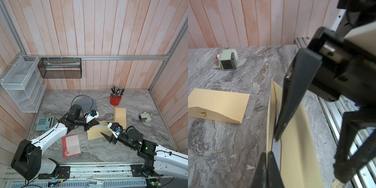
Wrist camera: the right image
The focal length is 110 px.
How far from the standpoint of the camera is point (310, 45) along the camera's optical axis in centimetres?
10.8

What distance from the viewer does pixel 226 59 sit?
1.347 ft

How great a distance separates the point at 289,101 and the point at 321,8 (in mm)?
652

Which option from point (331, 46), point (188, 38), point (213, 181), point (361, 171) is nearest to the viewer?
point (331, 46)

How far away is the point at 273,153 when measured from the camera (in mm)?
101

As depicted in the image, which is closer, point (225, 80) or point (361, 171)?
point (361, 171)

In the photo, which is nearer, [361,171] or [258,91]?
[361,171]

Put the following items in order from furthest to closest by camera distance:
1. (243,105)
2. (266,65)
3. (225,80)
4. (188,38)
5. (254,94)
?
(188,38) → (266,65) → (225,80) → (254,94) → (243,105)

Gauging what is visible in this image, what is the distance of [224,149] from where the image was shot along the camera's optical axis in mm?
259

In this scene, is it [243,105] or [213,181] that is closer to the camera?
[213,181]

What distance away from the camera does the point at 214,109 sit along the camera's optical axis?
0.326 m

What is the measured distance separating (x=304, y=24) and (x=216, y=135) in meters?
0.636

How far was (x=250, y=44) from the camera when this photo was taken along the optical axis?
0.623m

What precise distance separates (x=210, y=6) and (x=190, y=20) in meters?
0.133

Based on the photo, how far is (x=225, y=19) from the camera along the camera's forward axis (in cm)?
52.2

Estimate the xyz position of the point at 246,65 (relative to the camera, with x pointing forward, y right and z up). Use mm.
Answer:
(477, -164, 121)

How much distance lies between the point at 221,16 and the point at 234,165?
0.615 meters

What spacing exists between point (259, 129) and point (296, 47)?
18.08 inches

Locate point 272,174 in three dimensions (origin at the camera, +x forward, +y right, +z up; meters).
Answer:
(0.068, -0.006, -0.048)

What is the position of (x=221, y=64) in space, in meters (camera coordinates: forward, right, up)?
(0.416, -0.246, 0.114)

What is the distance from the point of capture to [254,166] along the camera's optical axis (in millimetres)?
246

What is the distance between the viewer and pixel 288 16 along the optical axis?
1.860ft

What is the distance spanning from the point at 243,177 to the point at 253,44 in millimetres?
601
